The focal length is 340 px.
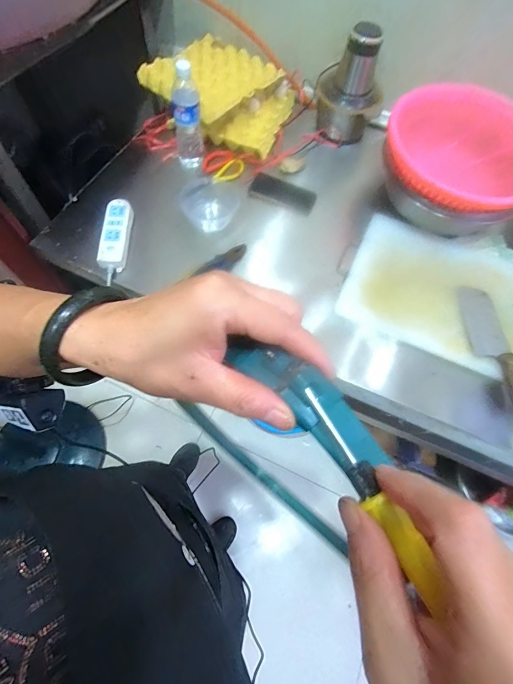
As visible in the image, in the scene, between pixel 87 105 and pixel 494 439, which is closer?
pixel 494 439

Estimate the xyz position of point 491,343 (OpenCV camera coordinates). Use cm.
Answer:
(48.8, 0.3, 69.8)

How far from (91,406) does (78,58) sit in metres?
1.248

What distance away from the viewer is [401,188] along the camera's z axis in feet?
2.609

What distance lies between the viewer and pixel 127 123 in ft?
4.849

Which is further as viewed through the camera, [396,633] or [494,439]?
[494,439]

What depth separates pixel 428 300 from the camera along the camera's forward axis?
2.504 ft

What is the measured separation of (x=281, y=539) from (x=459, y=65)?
61.06 inches

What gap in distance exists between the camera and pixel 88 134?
1.453 m

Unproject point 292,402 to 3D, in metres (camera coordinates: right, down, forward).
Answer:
(0.019, 0.032, 0.178)

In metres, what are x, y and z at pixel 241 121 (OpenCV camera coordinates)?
(-0.042, -0.622, 0.948)

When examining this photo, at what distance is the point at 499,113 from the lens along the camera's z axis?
2.626ft

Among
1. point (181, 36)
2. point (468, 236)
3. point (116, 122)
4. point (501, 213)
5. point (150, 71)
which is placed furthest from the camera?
point (116, 122)

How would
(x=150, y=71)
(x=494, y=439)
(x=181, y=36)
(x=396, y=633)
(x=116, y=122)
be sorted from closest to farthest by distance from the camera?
1. (x=396, y=633)
2. (x=494, y=439)
3. (x=150, y=71)
4. (x=181, y=36)
5. (x=116, y=122)

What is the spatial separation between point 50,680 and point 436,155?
3.753 ft

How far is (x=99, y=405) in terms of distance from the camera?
1.429 meters

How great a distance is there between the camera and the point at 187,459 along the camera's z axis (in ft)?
4.368

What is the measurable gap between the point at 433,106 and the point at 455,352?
2.002ft

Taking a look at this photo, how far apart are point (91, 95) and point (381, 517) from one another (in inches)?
64.66

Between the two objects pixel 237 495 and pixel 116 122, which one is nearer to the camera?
pixel 237 495

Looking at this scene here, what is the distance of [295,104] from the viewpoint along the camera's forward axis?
3.353 ft

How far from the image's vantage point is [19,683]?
0.161m

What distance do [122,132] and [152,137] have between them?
29.32 inches
